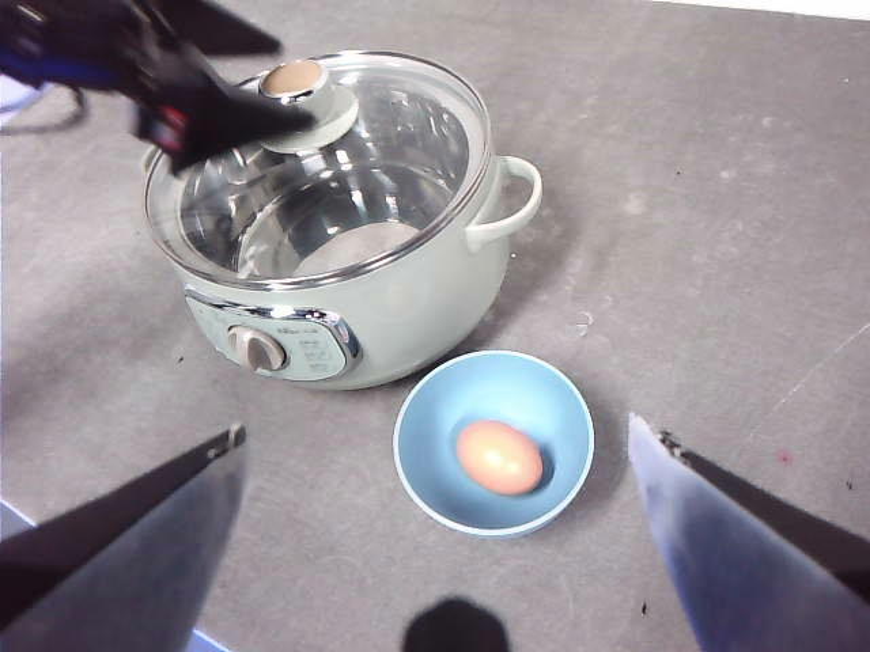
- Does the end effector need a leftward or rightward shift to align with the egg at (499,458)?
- Should be right.
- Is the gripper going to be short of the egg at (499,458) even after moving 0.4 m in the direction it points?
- No
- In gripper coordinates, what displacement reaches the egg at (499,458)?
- Shift 0.034 m right, 0.142 m down and 0.207 m forward.
